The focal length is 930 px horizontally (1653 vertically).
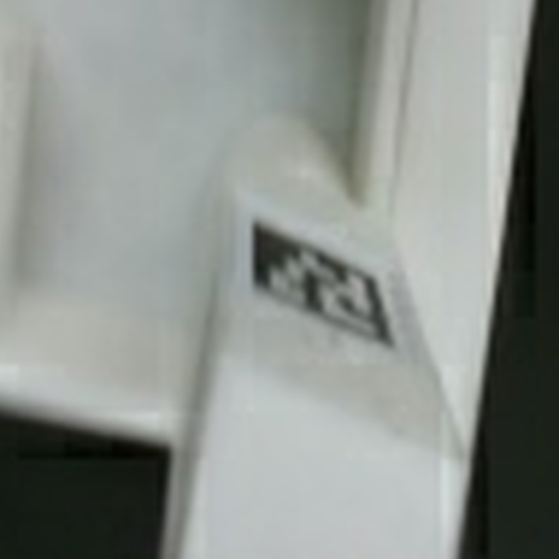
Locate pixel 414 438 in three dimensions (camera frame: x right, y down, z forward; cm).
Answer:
(1.6, 1.1, 11.1)

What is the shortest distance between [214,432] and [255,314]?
14 millimetres

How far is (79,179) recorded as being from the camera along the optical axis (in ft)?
0.633

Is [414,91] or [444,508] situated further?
[414,91]

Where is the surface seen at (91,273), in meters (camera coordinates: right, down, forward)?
(-0.039, -0.001, 0.196)

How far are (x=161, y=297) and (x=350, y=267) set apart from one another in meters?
0.062

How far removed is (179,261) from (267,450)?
9.1 centimetres

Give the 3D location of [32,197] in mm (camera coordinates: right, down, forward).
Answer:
(-50, -10, 193)

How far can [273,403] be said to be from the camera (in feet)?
0.355

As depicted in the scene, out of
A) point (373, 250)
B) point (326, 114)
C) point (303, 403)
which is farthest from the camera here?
point (326, 114)

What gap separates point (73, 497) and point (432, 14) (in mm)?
98

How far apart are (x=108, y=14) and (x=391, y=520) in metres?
0.101

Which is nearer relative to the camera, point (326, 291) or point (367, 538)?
point (367, 538)

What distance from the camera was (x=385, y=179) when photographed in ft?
0.553

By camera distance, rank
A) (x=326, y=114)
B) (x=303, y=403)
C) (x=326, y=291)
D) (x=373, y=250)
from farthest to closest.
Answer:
1. (x=326, y=114)
2. (x=373, y=250)
3. (x=326, y=291)
4. (x=303, y=403)

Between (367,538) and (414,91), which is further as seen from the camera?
(414,91)

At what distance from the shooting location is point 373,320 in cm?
13.5

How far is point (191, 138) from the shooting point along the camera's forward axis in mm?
192

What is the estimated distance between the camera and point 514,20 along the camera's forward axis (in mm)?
162

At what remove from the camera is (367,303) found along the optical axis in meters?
0.139

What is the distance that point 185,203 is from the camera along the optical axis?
0.195 m

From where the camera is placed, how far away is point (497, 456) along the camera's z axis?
0.684ft
